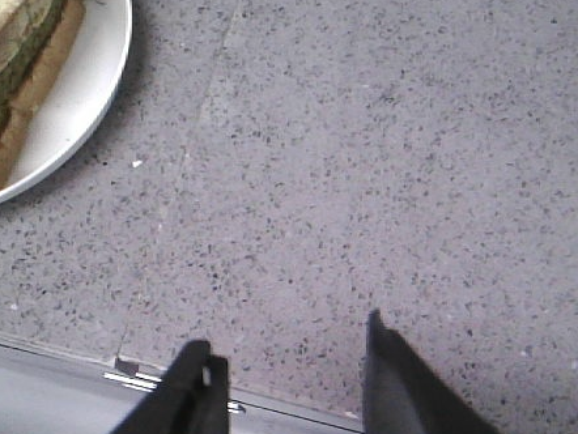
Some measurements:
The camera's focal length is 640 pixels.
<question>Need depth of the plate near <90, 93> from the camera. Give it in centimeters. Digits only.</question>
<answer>28.9</answer>
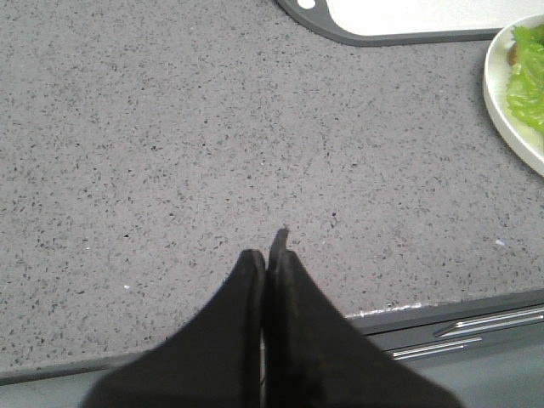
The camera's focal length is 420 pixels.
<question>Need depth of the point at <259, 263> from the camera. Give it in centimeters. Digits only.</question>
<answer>11.5</answer>
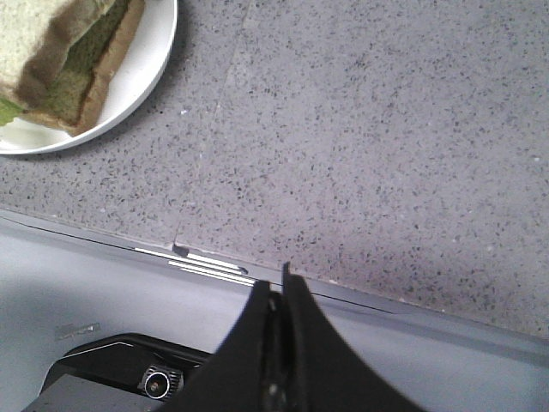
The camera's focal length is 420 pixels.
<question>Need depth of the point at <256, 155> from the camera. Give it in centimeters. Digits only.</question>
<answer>26.4</answer>
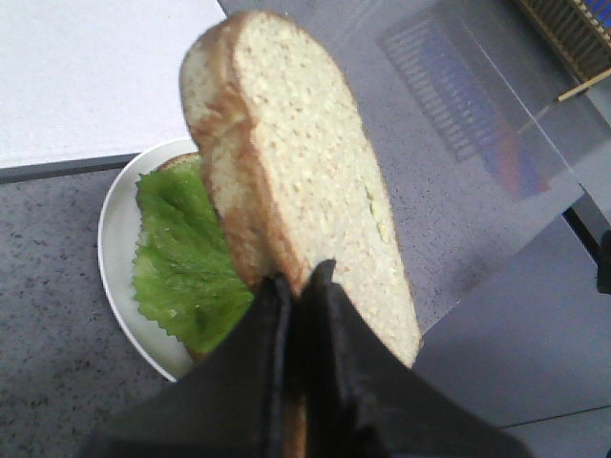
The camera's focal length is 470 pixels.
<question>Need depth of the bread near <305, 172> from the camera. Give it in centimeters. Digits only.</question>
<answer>13.1</answer>
